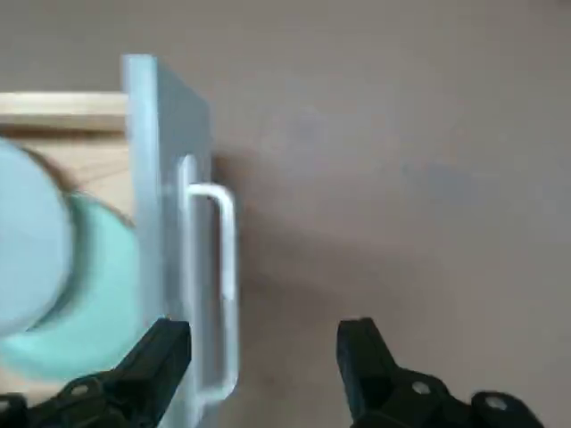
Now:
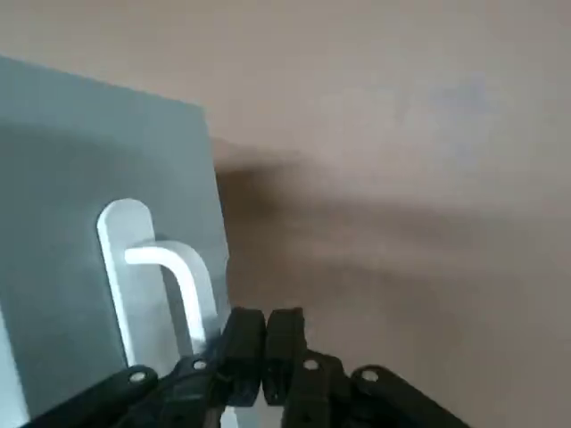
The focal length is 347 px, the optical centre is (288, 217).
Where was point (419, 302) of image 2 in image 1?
[257, 271]
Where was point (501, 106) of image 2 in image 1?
[319, 143]
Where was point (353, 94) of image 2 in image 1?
[226, 115]
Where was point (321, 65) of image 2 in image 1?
[206, 90]
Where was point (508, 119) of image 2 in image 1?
[322, 152]
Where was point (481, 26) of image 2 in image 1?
[311, 90]
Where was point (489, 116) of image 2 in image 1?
[311, 147]
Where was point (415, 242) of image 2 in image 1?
[258, 227]
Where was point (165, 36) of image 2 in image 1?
[79, 35]
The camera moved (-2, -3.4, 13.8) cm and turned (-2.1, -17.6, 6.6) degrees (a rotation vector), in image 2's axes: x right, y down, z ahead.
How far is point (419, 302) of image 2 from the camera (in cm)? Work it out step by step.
Match in image 1: (257, 271)
Lens distortion: small
With the camera's turn undone = (257, 271) rotated by (2.1, 17.6, -6.6) degrees = (370, 256)
Parallax in x = 370 - 419 = -49 px
Pixels from centre = 370 - 288 = 82 px
Depth = (focal length × move right - pixels from centre × move ahead) / parallax = (347 × (-2) - 82 × 13.8) / (-49) = (-694 - 1131.6) / (-49) = -1825.6 / (-49) = 37.3 cm
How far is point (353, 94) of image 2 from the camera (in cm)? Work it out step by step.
Match in image 1: (226, 115)
Lens distortion: small
With the camera's turn undone = (226, 115) rotated by (2.1, 17.6, -6.6) degrees = (321, 104)
Parallax in x = 321 - 353 = -32 px
Pixels from centre = 321 - 288 = 33 px
Depth = (focal length × move right - pixels from centre × move ahead) / parallax = (347 × (-2) - 33 × 13.8) / (-32) = (-694 - 455.4) / (-32) = -1149.4 / (-32) = 35.9 cm
